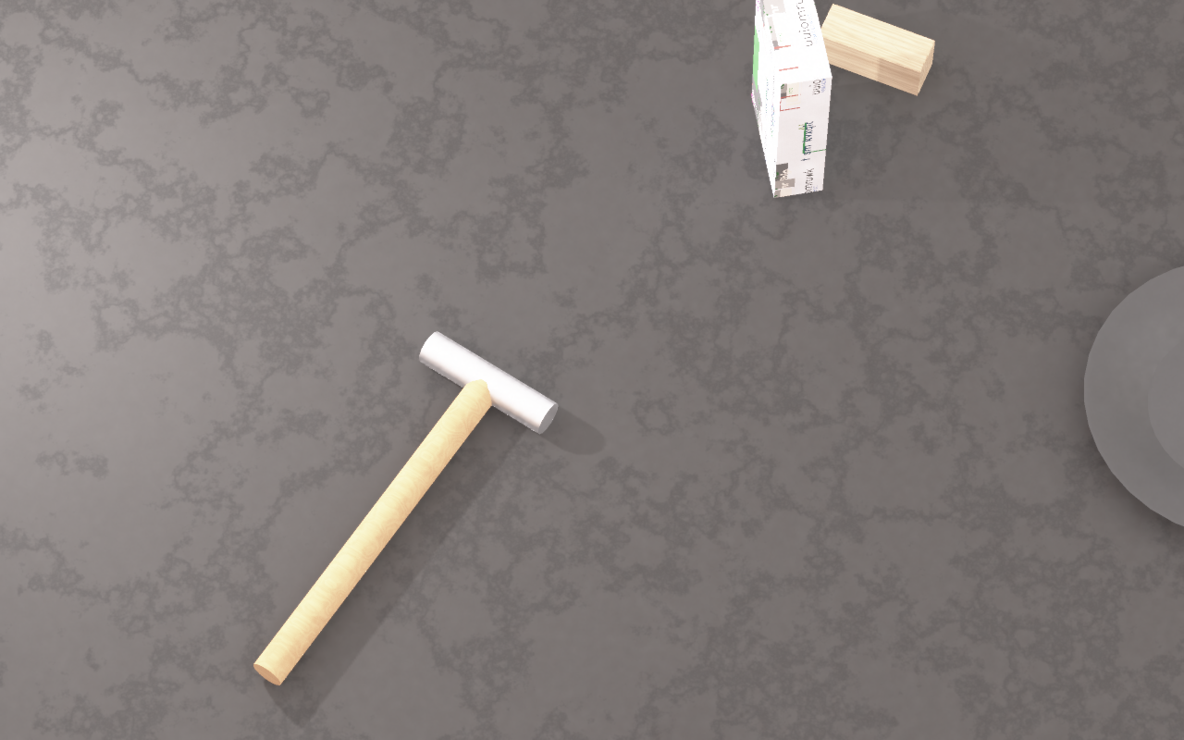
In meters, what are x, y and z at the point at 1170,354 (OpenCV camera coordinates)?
(0.441, -0.012, 3.000)

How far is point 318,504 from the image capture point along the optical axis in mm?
2959

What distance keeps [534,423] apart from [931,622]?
33.3 centimetres

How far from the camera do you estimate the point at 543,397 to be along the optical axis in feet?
9.75

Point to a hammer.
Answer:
[407, 489]

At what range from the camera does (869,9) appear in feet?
10.31

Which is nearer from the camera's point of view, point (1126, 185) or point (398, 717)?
point (398, 717)

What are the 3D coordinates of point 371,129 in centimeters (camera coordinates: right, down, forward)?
(-17.4, -19.0, 310.1)

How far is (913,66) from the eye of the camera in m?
3.08

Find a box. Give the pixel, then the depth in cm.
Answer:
(791, 93), 292.6 cm

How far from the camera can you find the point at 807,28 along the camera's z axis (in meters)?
2.93

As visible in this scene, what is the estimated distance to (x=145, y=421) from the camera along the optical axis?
299.1cm

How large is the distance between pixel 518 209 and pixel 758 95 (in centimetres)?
20.7

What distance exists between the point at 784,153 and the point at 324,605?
1.624ft

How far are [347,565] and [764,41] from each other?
504 millimetres

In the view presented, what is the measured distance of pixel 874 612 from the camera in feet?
9.56

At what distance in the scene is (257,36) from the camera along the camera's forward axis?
3139 millimetres
